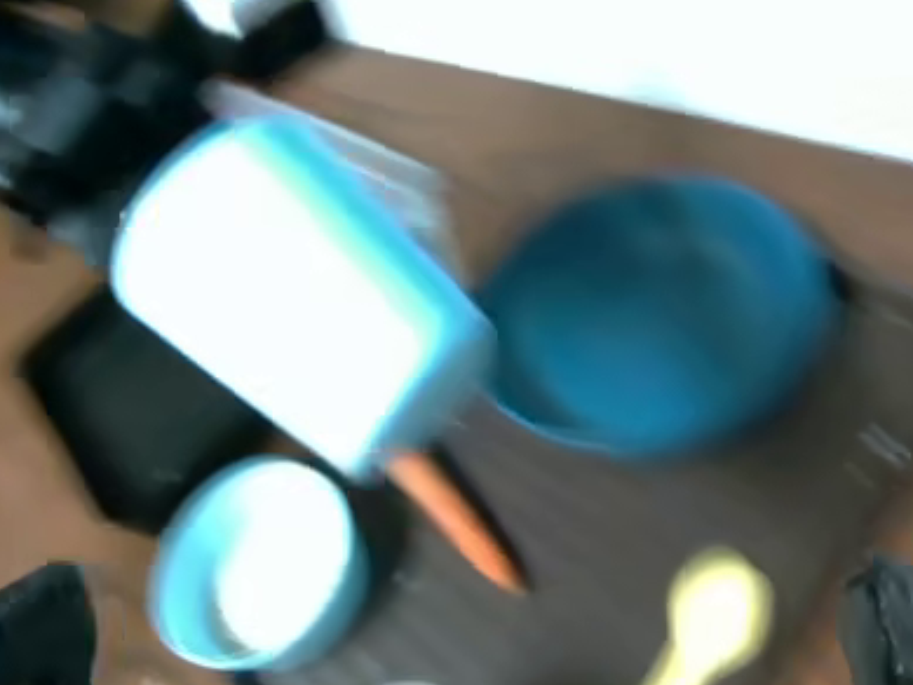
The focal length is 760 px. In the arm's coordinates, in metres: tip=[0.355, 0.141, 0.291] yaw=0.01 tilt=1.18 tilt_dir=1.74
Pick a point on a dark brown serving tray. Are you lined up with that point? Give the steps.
Dark brown serving tray: pixel (540, 658)
Spot straight below the gripper: below the picture
Offset right in the picture ≈ -0.066 m
Offset up in the picture ≈ 0.100 m
Picture right, in the arm's axes = (cos(yaw), sin(yaw)) = (cos(0.01), sin(0.01)) = (1.000, 0.010)
Picture up, in the arm's axes = (-sin(yaw), cos(yaw)) = (-0.010, 1.000)
Move = offset right × picture right + offset up × picture up = -0.066 × (1.000, 0.010) + 0.100 × (-0.010, 1.000) = (-0.067, 0.099) m
Goal = tip + move = (0.355, 0.141) + (-0.067, 0.099) = (0.288, 0.240) m
Length of the move = √((-0.067)² + 0.099²) = 0.120 m
Lined up (within 0.02 m)? 0.120 ≥ 0.02, so no
